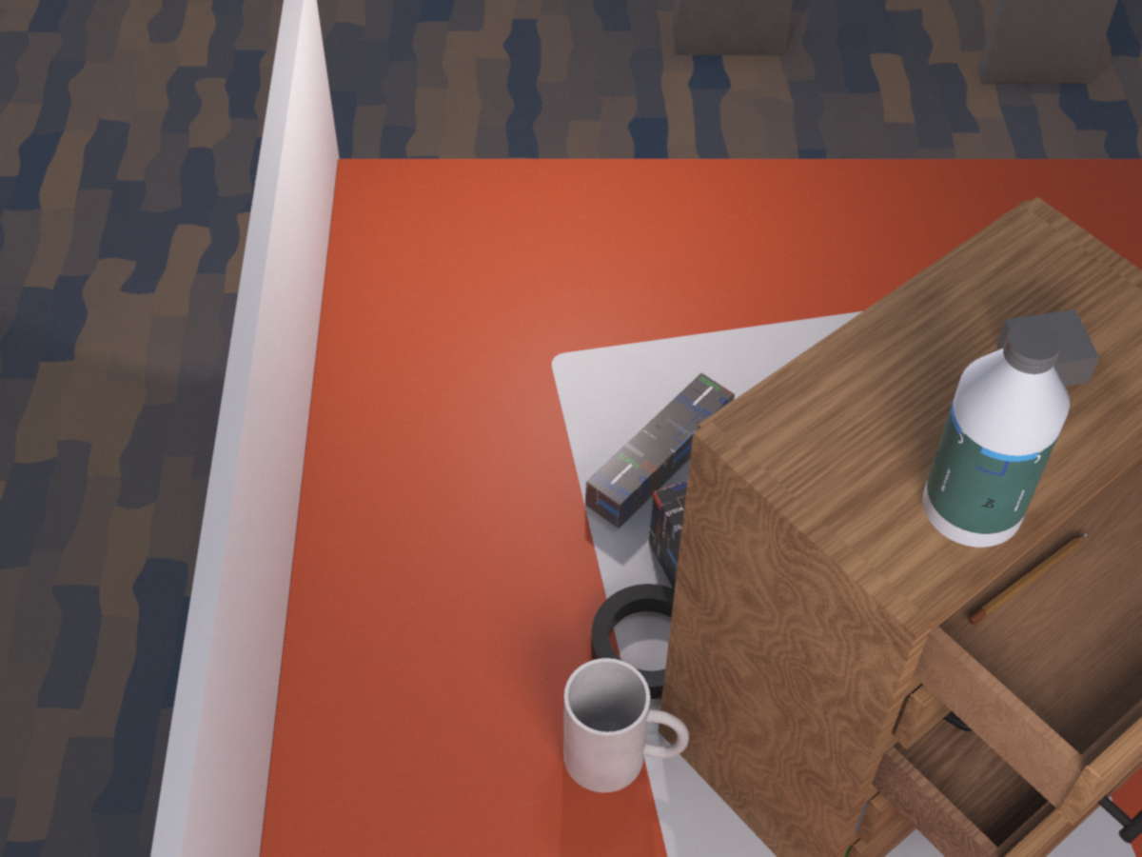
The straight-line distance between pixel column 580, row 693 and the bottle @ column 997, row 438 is 1.8 feet.
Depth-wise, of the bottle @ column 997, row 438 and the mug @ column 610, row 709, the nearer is the bottle.
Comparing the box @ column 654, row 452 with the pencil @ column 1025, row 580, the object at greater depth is the box.
